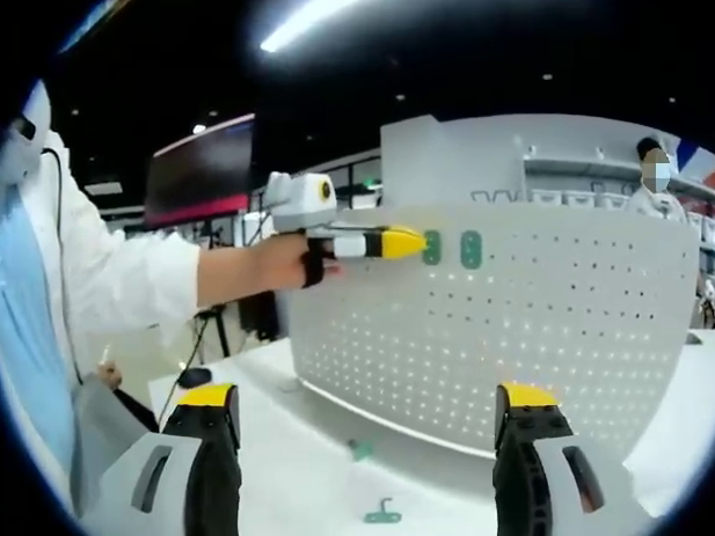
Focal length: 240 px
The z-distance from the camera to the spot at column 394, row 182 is 293 cm.
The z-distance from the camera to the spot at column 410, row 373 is 34 cm.
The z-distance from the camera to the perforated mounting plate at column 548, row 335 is 21 cm.
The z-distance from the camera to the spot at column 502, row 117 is 205 cm.
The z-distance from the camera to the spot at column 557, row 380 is 20 cm.
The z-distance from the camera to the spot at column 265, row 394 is 47 cm.
